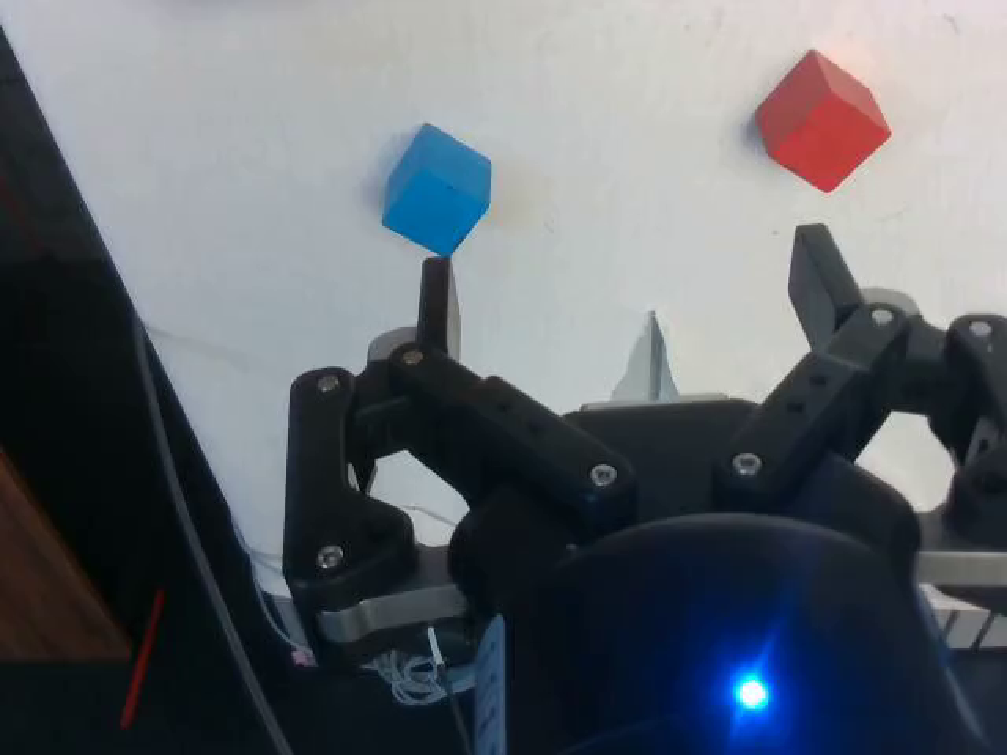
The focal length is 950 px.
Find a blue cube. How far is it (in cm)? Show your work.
Position in the image: (438, 184)
Edge pixels: (411, 239), (465, 147)
Size in pixels = sqrt((465 - 411)^2 + (239 - 147)^2) = 107 px
Real size ≈ 6.7 cm
Depth = focal length * real size / size in pixels = 950 * 6.7 / 107 = 59.5 cm
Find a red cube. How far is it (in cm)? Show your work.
Position in the image: (823, 125)
Edge pixels: (782, 165), (860, 82)
Size in pixels = sqrt((860 - 782)^2 + (165 - 82)^2) = 114 px
Real size ≈ 6.7 cm
Depth = focal length * real size / size in pixels = 950 * 6.7 / 114 = 55.8 cm
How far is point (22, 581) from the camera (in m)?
1.020
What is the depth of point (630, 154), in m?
0.603
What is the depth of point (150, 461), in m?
1.421
